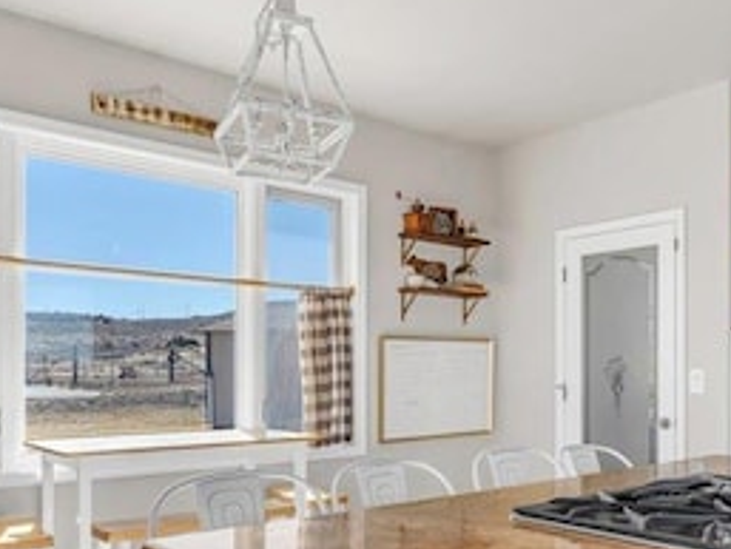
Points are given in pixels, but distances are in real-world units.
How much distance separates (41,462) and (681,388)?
9.85 feet

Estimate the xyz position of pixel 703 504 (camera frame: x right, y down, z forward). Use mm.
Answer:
(743, 504, 1683)

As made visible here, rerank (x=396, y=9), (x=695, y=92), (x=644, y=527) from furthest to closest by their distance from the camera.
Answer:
1. (x=695, y=92)
2. (x=396, y=9)
3. (x=644, y=527)

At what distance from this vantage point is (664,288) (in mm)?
4171

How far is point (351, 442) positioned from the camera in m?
4.41

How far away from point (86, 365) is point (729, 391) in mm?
3006

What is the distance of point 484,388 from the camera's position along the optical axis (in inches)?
199

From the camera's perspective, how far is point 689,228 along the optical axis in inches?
160

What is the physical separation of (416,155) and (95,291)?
205 cm

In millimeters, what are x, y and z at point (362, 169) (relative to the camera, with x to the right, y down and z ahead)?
(8, -565, 4680)

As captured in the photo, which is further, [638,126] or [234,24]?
[638,126]

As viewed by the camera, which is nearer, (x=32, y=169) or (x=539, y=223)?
(x=32, y=169)

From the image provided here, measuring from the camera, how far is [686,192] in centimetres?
411

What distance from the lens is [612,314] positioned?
4498 mm

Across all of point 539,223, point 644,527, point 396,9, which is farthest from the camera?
point 539,223

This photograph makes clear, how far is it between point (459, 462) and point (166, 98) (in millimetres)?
2614

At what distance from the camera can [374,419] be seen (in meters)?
4.53

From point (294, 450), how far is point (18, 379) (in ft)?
3.90

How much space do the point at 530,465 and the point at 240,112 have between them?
172cm

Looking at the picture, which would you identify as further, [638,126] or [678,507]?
[638,126]

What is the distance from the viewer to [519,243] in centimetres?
514

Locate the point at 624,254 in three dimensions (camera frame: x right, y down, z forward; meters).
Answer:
(1.45, -0.10, 4.45)

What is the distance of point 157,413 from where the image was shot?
397 centimetres
